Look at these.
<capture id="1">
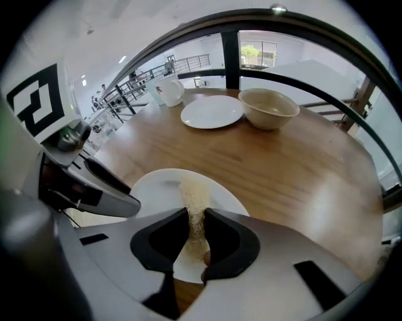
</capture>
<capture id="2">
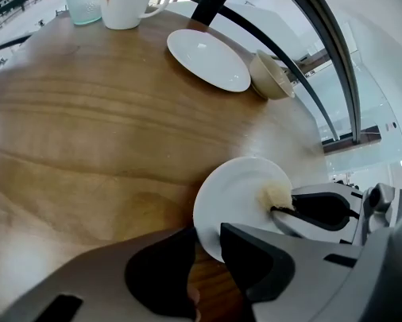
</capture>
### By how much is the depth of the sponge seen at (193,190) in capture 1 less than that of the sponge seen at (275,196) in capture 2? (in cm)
2.0

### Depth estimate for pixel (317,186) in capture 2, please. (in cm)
12.4

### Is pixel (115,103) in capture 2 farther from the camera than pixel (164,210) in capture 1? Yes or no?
no

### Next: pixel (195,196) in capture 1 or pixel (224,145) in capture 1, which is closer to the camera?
pixel (195,196) in capture 1

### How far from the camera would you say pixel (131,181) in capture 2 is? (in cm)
9.0

